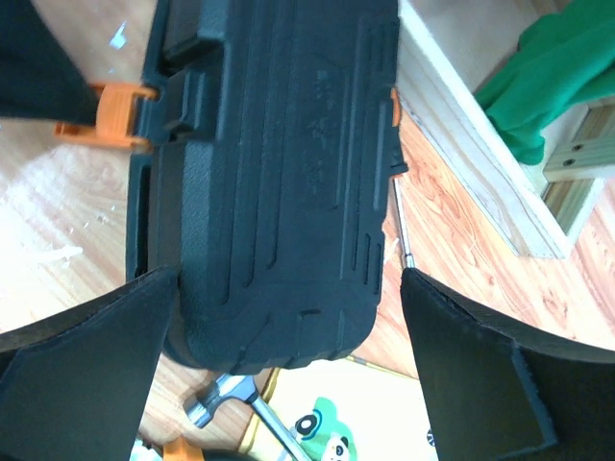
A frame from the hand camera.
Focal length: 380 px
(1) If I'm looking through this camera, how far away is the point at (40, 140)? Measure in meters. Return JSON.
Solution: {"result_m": 0.212}
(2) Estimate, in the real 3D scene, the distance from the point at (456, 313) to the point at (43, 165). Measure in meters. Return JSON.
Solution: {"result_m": 0.230}
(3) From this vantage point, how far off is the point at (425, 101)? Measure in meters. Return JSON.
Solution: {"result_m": 0.311}
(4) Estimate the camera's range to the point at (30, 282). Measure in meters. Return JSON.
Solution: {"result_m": 0.209}
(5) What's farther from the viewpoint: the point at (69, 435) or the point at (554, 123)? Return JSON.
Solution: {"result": "point at (554, 123)"}
